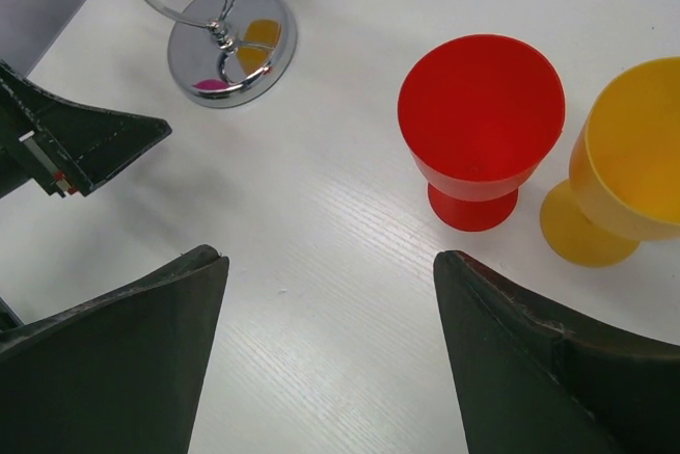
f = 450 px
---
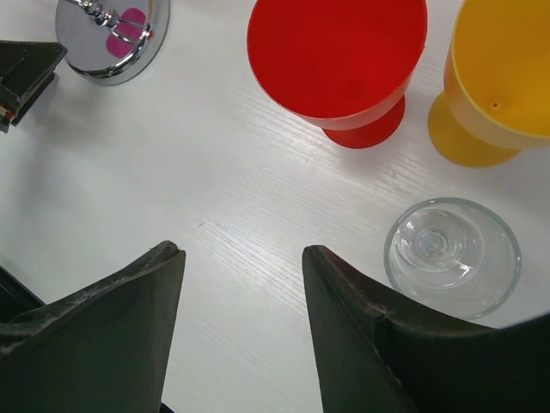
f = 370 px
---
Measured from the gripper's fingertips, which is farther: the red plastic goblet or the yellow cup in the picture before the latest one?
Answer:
yellow cup
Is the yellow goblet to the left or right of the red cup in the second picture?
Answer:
right
